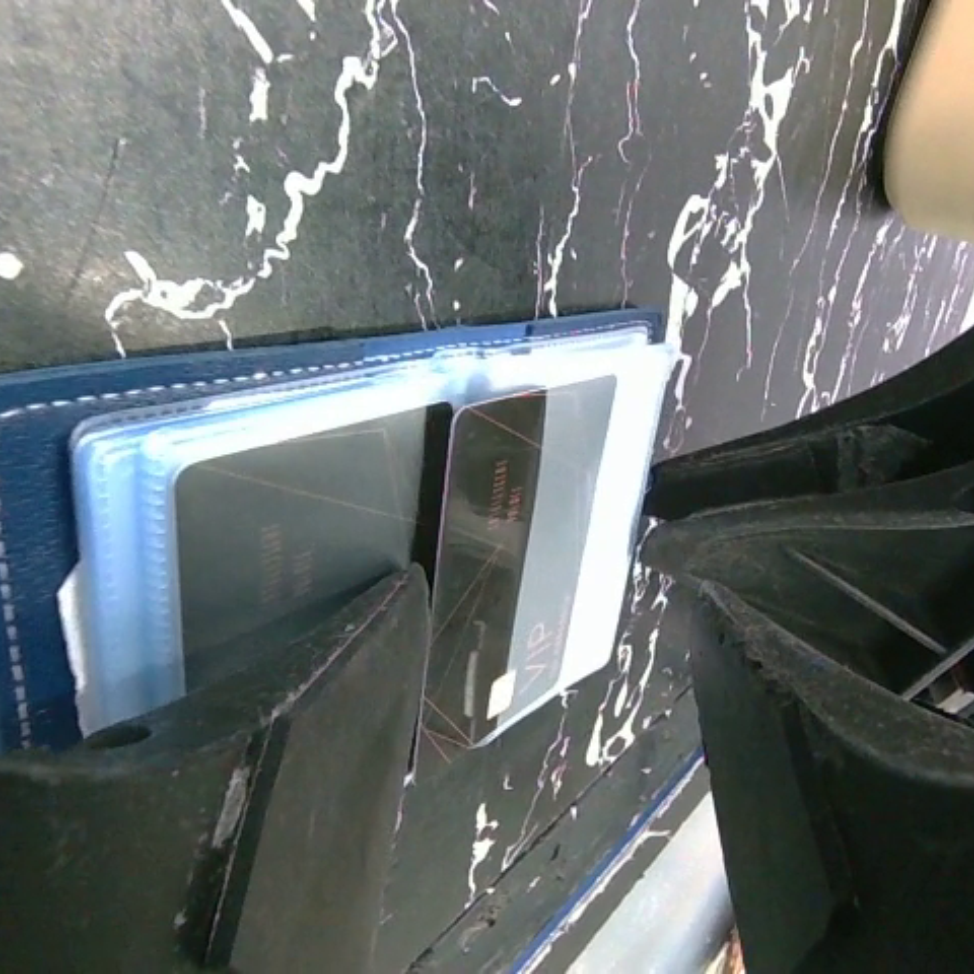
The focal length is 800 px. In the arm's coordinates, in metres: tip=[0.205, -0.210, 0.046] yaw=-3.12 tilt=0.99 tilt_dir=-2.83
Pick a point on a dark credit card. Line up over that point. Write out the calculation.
Dark credit card: pixel (526, 451)
Where the gripper would land: (475, 555)
Offset right in the picture ≈ 0.016 m
Offset up in the picture ≈ 0.017 m
Picture right, in the arm's axes = (cos(yaw), sin(yaw)) = (cos(-3.12), sin(-3.12)) = (-1.000, -0.022)
Picture up, in the arm's axes = (-sin(yaw), cos(yaw)) = (0.022, -1.000)
Move = offset right × picture right + offset up × picture up = 0.016 × (-1.000, -0.022) + 0.017 × (0.022, -1.000) = (-0.016, -0.017) m
Goal = tip + move = (0.205, -0.210) + (-0.016, -0.017) = (0.189, -0.227) m
Distance to move = √((-0.016)² + (-0.017)²) = 0.023 m
Lined up already (within 0.02 m)? 0.023 ≥ 0.02, so no
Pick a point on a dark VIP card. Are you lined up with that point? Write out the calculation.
Dark VIP card: pixel (291, 526)
Where the gripper would land: (475, 555)
Offset right in the picture ≈ -0.034 m
Offset up in the picture ≈ 0.028 m
Picture right, in the arm's axes = (cos(yaw), sin(yaw)) = (cos(-3.12), sin(-3.12)) = (-1.000, -0.022)
Picture up, in the arm's axes = (-sin(yaw), cos(yaw)) = (0.022, -1.000)
Move = offset right × picture right + offset up × picture up = -0.034 × (-1.000, -0.022) + 0.028 × (0.022, -1.000) = (0.035, -0.027) m
Goal = tip + move = (0.205, -0.210) + (0.035, -0.027) = (0.240, -0.237) m
Distance to move = √(0.035² + (-0.027)²) = 0.044 m
Lined up (within 0.02 m)? 0.044 ≥ 0.02, so no
